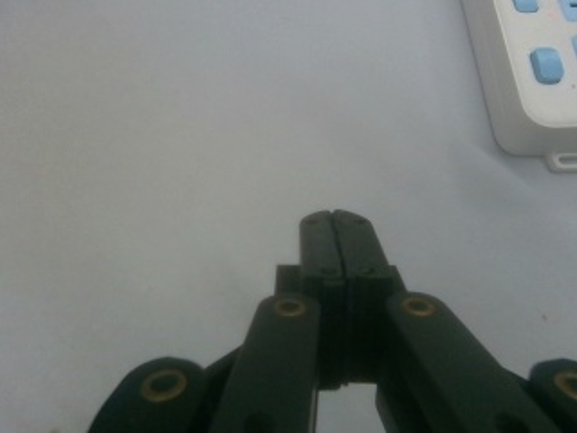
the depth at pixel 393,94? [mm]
208
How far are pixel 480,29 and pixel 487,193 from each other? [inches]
3.5
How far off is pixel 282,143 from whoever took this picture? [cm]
19.9
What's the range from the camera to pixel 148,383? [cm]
5.8
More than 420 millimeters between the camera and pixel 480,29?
no
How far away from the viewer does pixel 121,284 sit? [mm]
177
